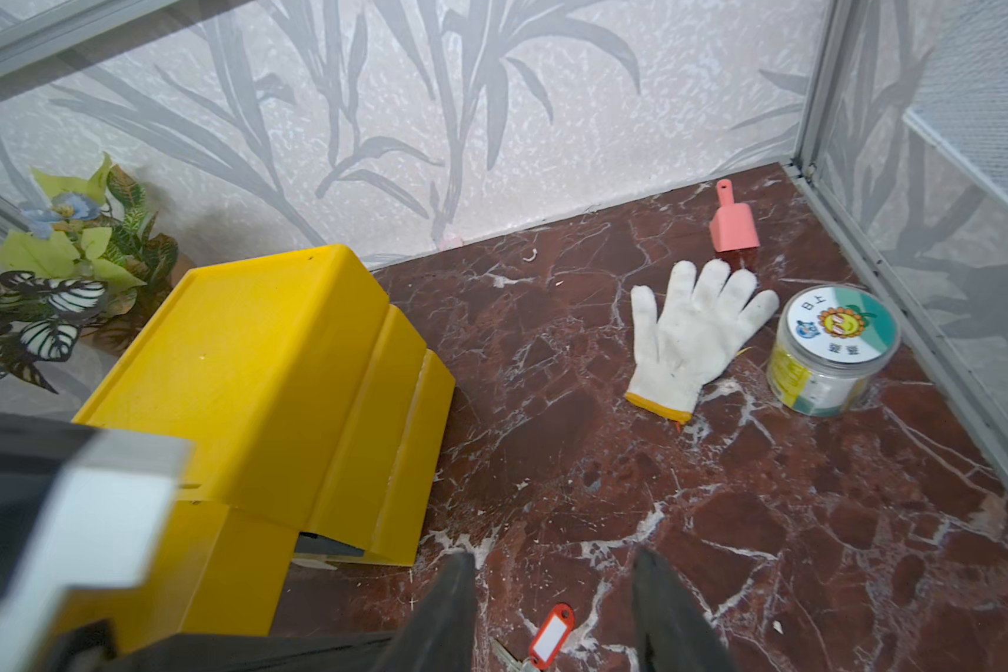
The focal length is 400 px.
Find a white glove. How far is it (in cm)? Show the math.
Pixel: (688, 346)
Edges: (632, 290), (726, 366)
Size in the image = √((726 - 632)² + (366 - 290)²) = 121 px
Real size ≈ 14.5 cm
Depth = focal length × real size / size in the image = 400 × 14.5 / 121 = 47.9 cm
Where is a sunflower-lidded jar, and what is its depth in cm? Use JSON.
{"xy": [837, 329], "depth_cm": 33.3}
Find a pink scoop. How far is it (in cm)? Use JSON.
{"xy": [731, 226], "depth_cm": 50.8}
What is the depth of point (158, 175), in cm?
59.1
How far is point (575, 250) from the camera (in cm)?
59.7
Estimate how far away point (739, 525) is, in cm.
35.0
